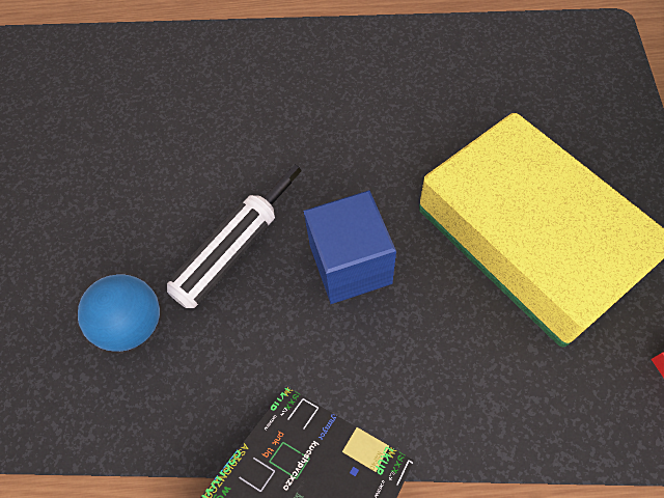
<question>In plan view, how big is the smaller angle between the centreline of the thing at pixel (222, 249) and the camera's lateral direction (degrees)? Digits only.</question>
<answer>53</answer>
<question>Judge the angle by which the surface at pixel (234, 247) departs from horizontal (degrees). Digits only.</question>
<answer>53</answer>
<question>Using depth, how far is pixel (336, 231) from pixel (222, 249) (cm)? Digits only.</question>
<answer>6.7</answer>
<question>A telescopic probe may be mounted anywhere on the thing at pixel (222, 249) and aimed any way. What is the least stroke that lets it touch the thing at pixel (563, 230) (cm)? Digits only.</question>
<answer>7.3</answer>
